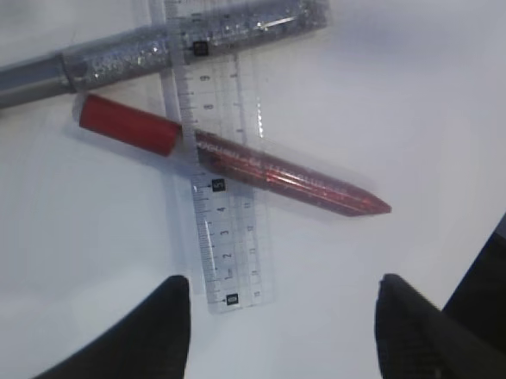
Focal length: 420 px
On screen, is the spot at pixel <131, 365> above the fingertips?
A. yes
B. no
B.
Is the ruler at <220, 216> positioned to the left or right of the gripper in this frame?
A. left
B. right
A.
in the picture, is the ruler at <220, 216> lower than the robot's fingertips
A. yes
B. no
B.
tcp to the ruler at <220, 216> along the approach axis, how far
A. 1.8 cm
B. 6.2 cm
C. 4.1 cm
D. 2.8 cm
B.
